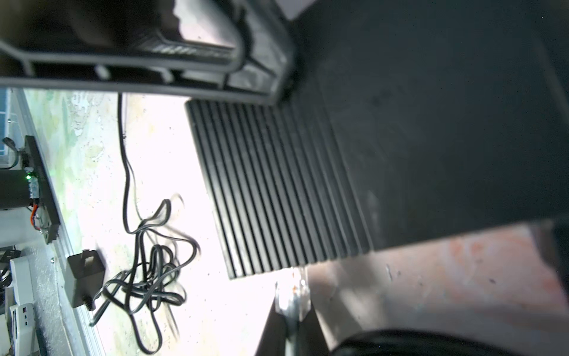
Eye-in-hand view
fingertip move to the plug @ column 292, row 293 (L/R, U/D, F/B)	0.002 metres to the right, 0.012 metres up, 0.006 metres back
